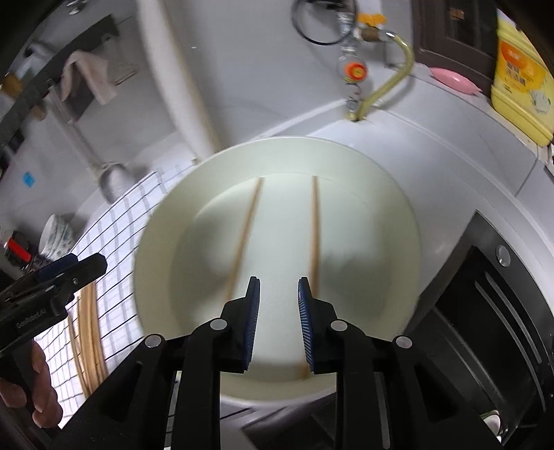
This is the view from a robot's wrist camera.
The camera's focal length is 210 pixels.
**So how far away from us is the surface at (x=435, y=149) in this picture? Report lengths in centimeters. Tell me briefly.**
Looks like 28.6 centimetres.

**How far back from the lens is the surface at (x=205, y=144)? Report lengths in centimeters. Tell me briefly.**
Looks like 28.2 centimetres.

**Who's farther from the camera here, the surface at (x=146, y=103) or the surface at (x=403, y=89)? Tell me briefly.**
The surface at (x=146, y=103).

**distance from camera to the surface at (x=435, y=106)? Report lengths in centimeters. Answer in a sentence.**
It's roughly 23.7 centimetres from the lens.

**Distance, the surface at (x=435, y=106) to the surface at (x=205, y=144)? Report lengths in centimeters. Tell me briefly.**
Estimated: 39.0 centimetres.

**Find the depth of the surface at (x=402, y=96). Report lengths in centimeters. Answer in a sentence.**
I'd estimate 28.4 centimetres.

**Could you estimate how far the surface at (x=449, y=214) is from the camera? Report lengths in centimeters. Tell me briefly.**
24.0 centimetres from the camera.

